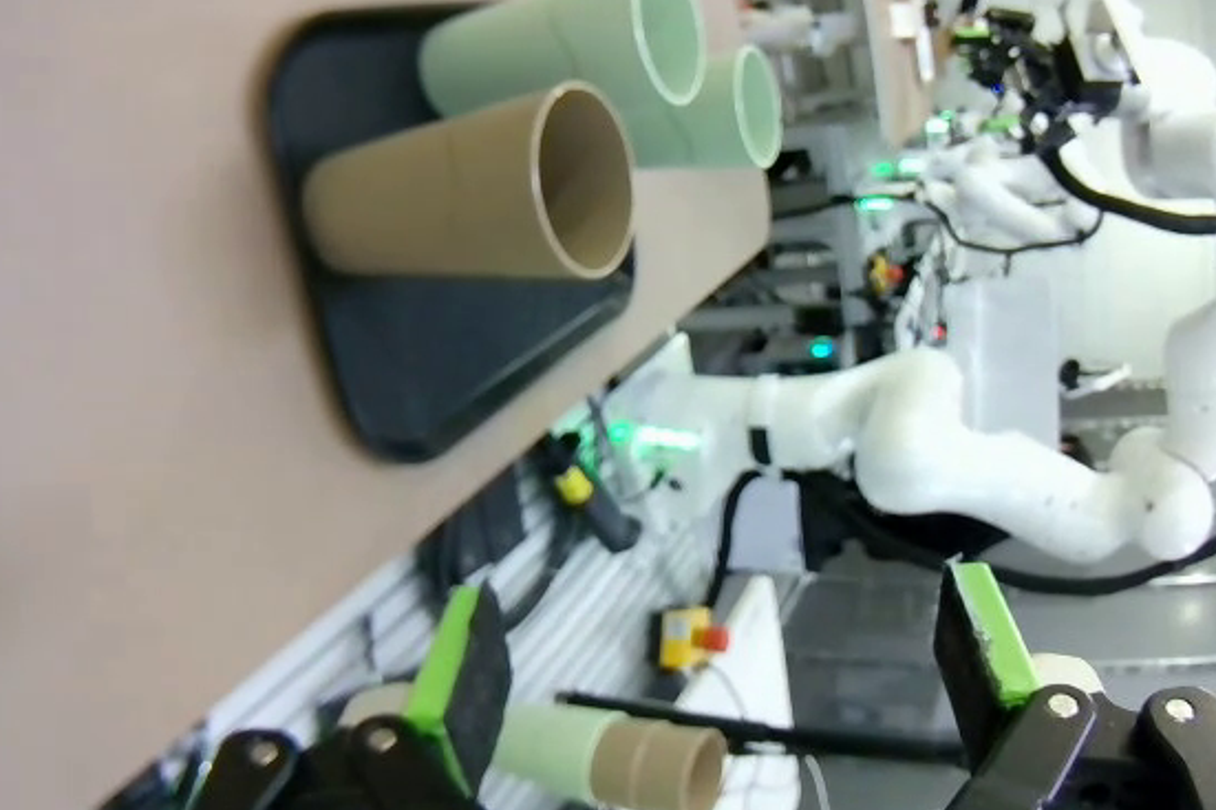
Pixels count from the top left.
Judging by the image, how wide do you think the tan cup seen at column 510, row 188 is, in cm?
Around 7.1 cm
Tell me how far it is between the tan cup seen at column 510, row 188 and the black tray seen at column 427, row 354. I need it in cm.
Around 19.5 cm
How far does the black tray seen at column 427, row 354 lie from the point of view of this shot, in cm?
Around 47.5 cm
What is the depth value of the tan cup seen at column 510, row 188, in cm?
Around 31.4 cm
